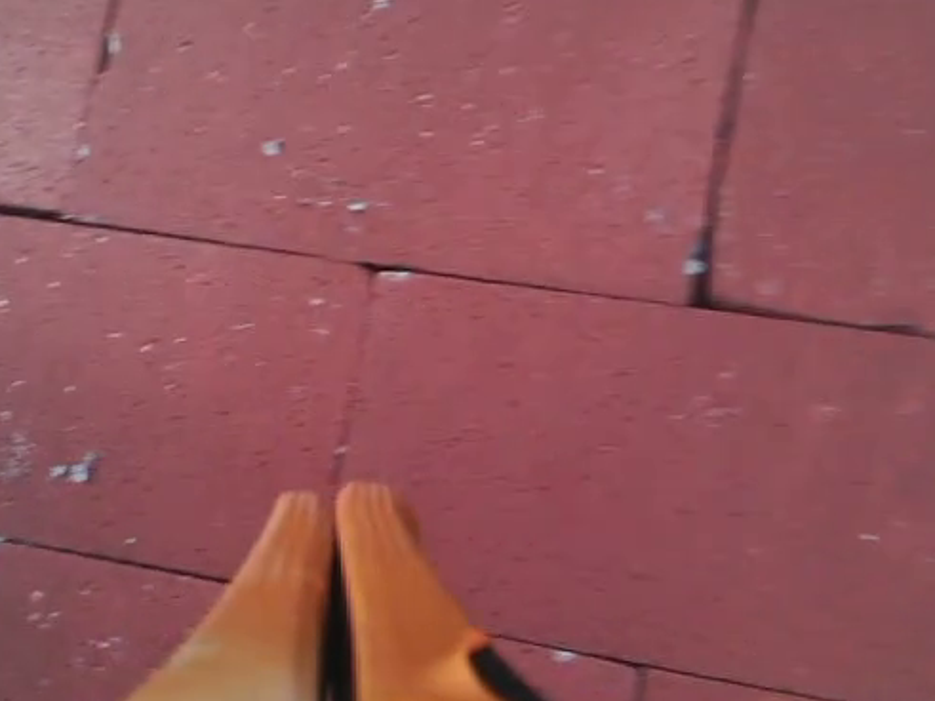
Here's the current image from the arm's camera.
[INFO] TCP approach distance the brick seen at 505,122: 0.247 metres
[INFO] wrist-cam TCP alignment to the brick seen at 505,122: 0.063 metres right / 0.016 metres up
